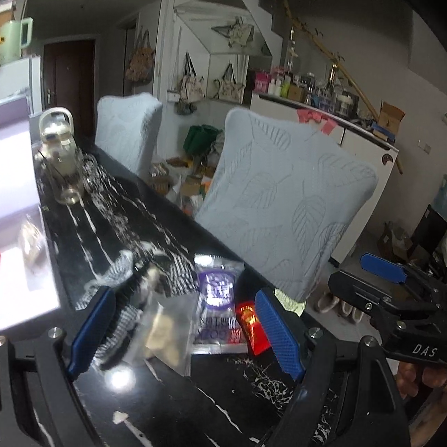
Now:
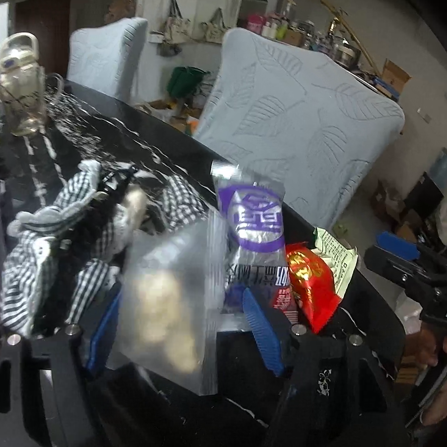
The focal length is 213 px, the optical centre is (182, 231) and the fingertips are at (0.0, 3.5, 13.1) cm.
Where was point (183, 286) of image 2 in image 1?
[176, 324]
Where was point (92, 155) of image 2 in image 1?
[123, 234]
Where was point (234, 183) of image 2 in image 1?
[207, 269]
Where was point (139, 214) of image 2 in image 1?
[154, 282]
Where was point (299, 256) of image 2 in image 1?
[248, 309]
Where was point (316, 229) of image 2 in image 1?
[274, 290]
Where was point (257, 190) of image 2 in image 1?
[220, 273]
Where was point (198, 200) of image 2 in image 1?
[190, 275]
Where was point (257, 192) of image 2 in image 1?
[220, 274]
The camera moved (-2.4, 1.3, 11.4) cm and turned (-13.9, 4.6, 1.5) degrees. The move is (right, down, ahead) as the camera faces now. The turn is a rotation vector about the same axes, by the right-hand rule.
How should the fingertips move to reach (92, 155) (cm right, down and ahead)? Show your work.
Same point in image 1: (123, 234)
Lens distortion: too large to triangulate
Depth ≈ 22.9 cm
Right of the camera ≈ -11.0 cm
Down from the camera ≈ -9.2 cm
From the fingertips = (right, down, depth) − fingertips = (-11.0, -9.2, 22.9) − (0.0, 3.5, 13.1) = (-11.0, -12.7, 9.8) cm
Between the fingers? no
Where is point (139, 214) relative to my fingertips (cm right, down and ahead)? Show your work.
Same point in image 1: (154, 282)
Lens distortion: too large to triangulate
Depth ≈ 14.4 cm
Right of the camera = (x − centre x) × depth / focal length = (139 − 182) × 14.4 / 213 = -2.9 cm
Down from the camera = (y − centre y) × depth / focal length = (214 − 231) × 14.4 / 213 = -1.1 cm
From the fingertips = (right, down, depth) − fingertips = (-2.9, -1.1, 14.4) − (0.0, 3.5, 13.1) = (-2.9, -4.6, 1.3) cm
Between the fingers? no
